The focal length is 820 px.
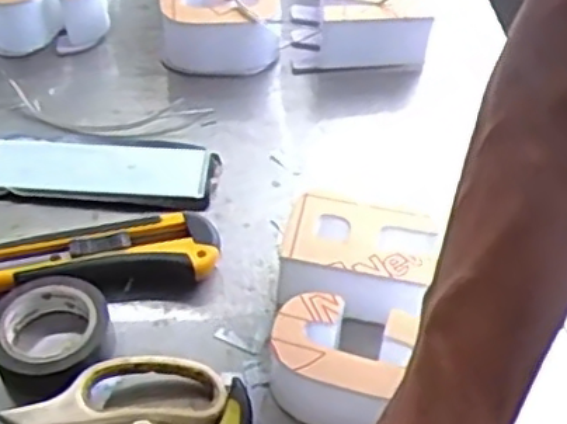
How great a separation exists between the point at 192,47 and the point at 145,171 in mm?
115

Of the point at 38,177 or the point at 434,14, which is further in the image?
the point at 434,14

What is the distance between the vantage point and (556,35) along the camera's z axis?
28.5 cm

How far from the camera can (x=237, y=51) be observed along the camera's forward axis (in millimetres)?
593

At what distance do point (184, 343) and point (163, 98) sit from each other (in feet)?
0.68

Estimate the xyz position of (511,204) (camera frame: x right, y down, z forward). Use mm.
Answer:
(76, -3, 269)

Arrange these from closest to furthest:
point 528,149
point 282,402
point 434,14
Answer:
point 528,149 → point 282,402 → point 434,14

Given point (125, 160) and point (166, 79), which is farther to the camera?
point (166, 79)

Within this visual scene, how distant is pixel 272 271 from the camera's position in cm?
47.7

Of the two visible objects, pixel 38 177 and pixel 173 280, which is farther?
pixel 38 177

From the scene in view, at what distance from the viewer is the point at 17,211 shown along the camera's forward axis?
1.646ft

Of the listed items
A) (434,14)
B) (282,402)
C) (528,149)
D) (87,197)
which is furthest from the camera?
(434,14)

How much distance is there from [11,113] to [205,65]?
0.14 meters

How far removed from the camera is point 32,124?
1.796 feet

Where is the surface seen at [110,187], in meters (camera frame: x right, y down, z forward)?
(-0.106, -0.015, 0.507)

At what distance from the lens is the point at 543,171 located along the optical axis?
270mm

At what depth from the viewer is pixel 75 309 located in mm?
444

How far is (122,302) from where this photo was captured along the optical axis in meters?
0.46

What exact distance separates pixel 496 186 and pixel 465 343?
0.06m

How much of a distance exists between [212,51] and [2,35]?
0.15 metres

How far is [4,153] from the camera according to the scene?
1.690ft

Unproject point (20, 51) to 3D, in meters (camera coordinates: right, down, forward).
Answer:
(-0.193, -0.118, 0.604)

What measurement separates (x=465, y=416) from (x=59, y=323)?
0.27 metres
